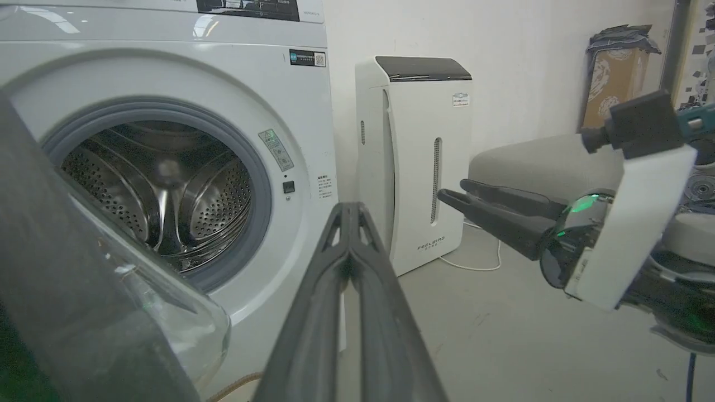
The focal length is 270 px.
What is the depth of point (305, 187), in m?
0.529
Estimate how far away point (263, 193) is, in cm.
49.4
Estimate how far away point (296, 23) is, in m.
0.438
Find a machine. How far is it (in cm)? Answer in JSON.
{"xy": [413, 90], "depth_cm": 79.1}
